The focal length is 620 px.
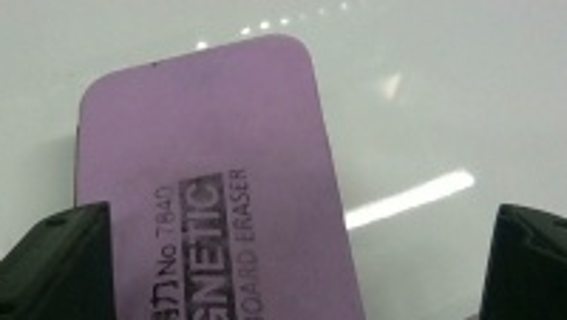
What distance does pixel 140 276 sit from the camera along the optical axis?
0.330 feet

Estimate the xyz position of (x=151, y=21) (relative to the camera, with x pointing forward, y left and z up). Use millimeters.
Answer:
(188, 40, 41)

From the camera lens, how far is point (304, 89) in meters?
0.133

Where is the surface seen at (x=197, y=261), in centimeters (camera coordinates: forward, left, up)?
(10.1, 1.5, -1.7)

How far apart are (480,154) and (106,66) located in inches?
4.22

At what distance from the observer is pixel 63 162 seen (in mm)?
157

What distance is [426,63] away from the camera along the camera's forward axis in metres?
0.189

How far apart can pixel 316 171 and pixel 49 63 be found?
0.100 meters

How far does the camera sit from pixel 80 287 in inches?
3.13

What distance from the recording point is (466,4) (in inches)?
8.06

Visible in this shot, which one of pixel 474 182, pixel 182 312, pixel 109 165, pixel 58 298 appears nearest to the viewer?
pixel 58 298

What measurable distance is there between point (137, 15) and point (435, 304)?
12.0 cm

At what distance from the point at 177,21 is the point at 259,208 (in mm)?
99

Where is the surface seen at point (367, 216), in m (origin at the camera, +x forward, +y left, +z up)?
(0.157, -0.021, -0.015)

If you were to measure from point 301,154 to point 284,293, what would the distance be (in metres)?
0.031

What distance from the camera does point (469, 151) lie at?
0.172 meters

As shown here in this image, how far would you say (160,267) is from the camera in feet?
0.333

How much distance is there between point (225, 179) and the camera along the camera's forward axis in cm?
11.4

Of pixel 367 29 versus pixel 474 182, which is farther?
pixel 367 29

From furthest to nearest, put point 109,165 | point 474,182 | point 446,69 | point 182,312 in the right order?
point 446,69
point 474,182
point 109,165
point 182,312

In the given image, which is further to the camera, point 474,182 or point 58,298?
point 474,182

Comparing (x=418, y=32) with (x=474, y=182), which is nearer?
(x=474, y=182)

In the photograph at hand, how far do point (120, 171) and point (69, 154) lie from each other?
4.5cm
